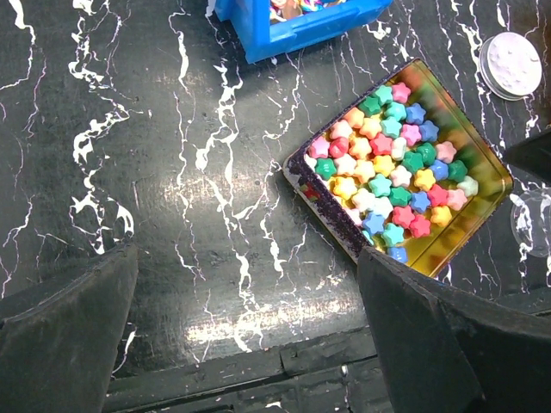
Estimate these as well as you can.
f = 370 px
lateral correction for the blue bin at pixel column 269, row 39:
Right.
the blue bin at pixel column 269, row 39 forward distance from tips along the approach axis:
0.24 m.
